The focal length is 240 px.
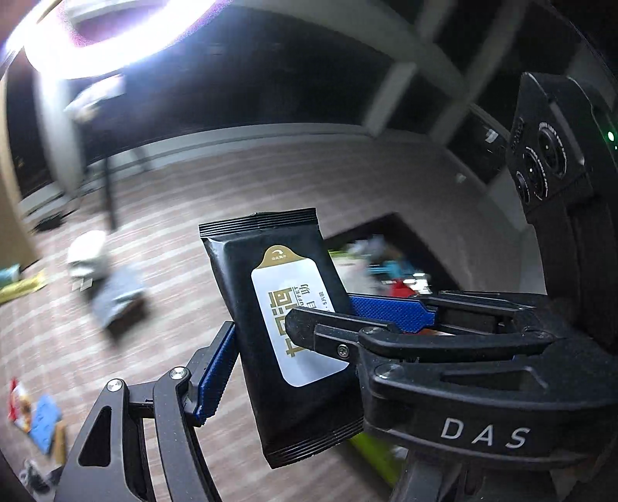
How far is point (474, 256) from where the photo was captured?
576mm

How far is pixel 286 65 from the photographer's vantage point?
394 mm

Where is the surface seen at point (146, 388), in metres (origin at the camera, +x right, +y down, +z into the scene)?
(-0.059, 0.048, 0.064)

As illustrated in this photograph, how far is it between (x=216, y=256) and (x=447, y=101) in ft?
4.328

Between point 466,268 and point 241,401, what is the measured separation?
59.7 centimetres

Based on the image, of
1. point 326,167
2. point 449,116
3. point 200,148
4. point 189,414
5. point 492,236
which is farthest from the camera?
point 449,116

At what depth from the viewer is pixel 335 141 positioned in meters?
0.627

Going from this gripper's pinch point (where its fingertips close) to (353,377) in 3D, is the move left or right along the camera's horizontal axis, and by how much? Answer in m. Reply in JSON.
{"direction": "right", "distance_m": 0.026}

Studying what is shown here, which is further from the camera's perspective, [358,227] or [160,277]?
[358,227]

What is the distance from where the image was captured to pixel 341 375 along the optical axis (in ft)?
0.384

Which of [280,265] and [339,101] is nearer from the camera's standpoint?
[280,265]

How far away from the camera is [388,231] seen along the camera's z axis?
42.4cm

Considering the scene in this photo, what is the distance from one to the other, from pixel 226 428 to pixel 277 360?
18.2 cm

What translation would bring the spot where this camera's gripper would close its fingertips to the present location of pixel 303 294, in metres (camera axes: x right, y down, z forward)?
(-0.001, -0.015, 0.002)

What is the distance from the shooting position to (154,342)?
0.230 metres

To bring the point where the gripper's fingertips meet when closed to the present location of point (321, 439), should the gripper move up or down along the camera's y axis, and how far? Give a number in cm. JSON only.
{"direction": "down", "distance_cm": 5.8}

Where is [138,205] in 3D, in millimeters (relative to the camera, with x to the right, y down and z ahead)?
(-274, -87, 311)

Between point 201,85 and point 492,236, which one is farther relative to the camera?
point 492,236

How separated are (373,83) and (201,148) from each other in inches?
22.07

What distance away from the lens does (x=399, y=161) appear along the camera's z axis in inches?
28.62

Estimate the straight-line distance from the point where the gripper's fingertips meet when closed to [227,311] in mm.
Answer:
188

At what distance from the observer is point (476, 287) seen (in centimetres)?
50.0

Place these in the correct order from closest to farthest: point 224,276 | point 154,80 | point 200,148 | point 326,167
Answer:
point 224,276
point 154,80
point 200,148
point 326,167

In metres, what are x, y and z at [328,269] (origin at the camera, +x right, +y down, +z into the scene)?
(0.014, 0.006, 0.144)

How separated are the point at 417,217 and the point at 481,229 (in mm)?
403

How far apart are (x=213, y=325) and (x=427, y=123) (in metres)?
1.333

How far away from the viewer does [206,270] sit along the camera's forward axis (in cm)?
30.6
